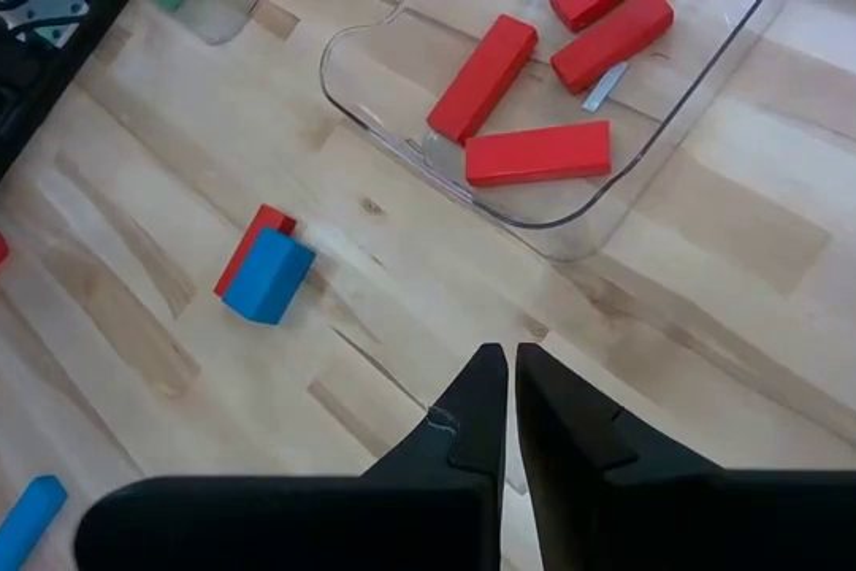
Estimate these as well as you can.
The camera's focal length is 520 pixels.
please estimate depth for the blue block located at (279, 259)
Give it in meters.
Approximately 0.346 m.
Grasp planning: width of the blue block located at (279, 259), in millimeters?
Approximately 39 mm.
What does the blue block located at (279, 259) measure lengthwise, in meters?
Approximately 0.061 m.
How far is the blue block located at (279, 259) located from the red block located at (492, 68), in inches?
Approximately 7.5 in.
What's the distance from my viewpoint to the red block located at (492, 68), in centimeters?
Approximately 33.9 cm.
